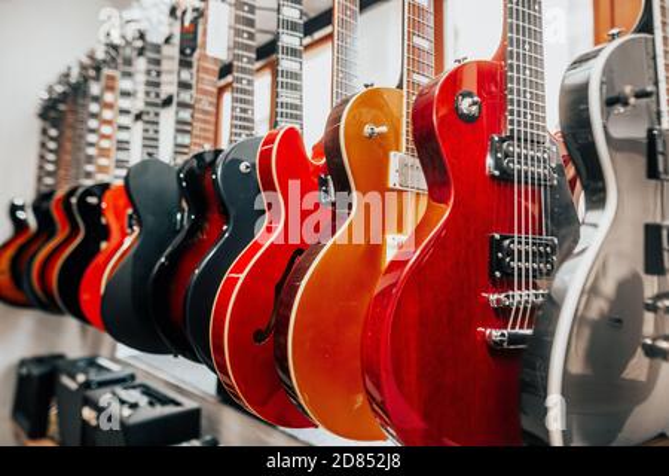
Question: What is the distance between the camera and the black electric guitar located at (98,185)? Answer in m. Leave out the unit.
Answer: 2.34

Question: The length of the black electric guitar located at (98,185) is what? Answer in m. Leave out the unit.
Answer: 0.86

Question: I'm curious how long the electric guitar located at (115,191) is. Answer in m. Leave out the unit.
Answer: 0.88

